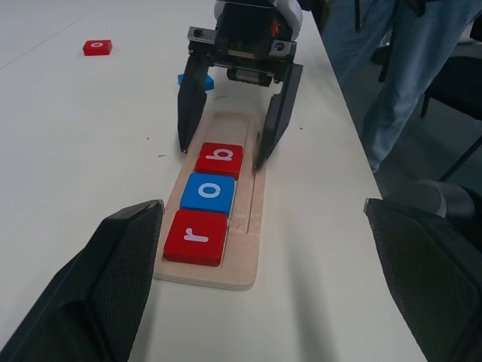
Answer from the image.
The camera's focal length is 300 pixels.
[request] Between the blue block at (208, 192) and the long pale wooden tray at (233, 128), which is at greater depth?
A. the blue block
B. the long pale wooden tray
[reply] B
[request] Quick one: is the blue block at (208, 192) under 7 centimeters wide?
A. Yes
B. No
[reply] A
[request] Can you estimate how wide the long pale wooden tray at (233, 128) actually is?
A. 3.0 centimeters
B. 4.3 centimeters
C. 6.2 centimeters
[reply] C
